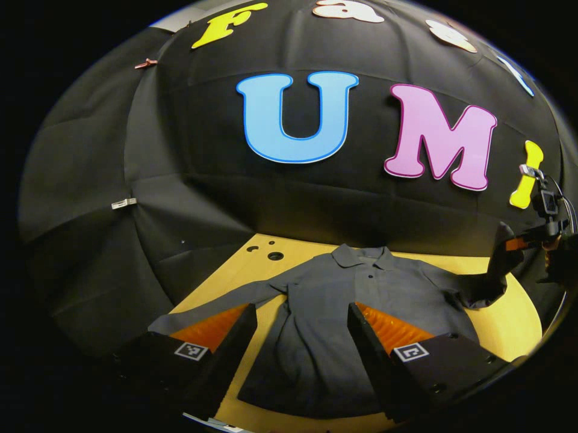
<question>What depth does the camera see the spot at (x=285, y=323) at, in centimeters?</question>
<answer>Approx. 34.5 cm.</answer>
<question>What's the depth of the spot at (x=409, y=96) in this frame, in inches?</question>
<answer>Approx. 12.9 in.</answer>
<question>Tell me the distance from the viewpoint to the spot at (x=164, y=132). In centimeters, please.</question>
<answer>Approx. 55.7 cm.</answer>
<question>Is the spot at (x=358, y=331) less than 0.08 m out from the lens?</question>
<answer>No.</answer>
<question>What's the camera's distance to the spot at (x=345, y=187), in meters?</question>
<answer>Approx. 0.530 m.</answer>
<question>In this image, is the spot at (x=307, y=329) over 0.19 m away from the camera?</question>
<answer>Yes.</answer>
